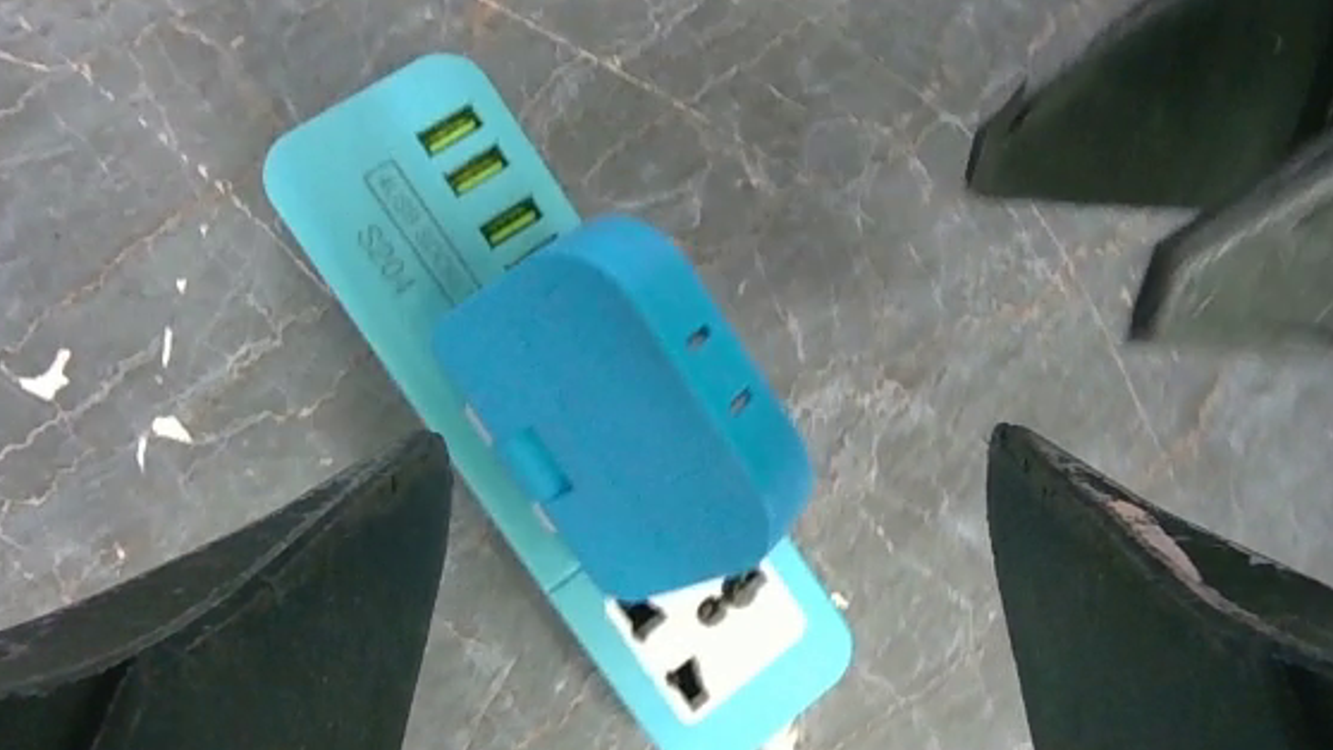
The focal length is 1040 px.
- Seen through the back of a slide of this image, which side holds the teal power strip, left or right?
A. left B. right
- B. right
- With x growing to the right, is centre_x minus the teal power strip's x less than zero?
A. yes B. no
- B. no
